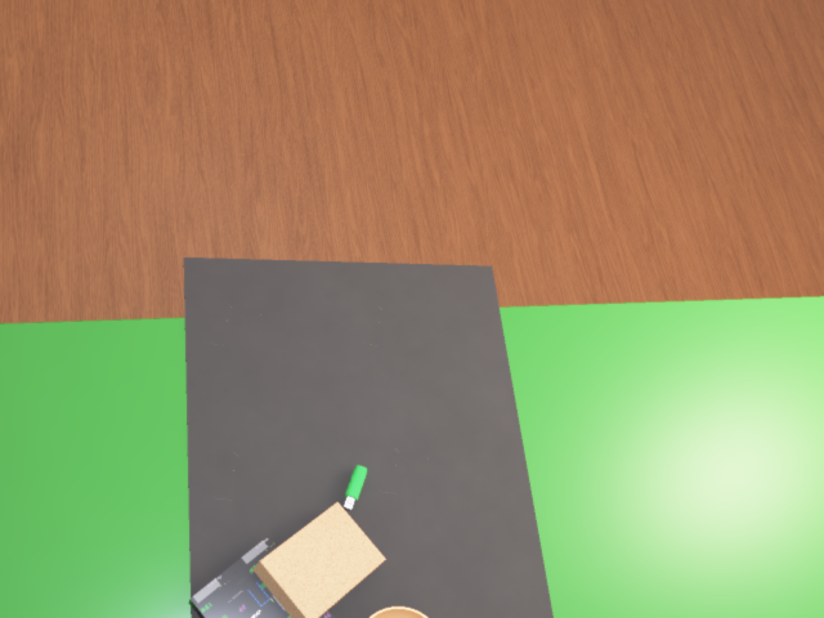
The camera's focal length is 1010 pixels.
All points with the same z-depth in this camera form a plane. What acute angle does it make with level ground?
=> about 32°
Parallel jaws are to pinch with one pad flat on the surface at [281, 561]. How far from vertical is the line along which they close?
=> about 16°
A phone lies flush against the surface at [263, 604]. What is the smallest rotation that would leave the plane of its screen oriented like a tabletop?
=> about 0°
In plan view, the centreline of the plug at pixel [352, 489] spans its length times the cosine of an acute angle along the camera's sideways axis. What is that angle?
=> about 73°
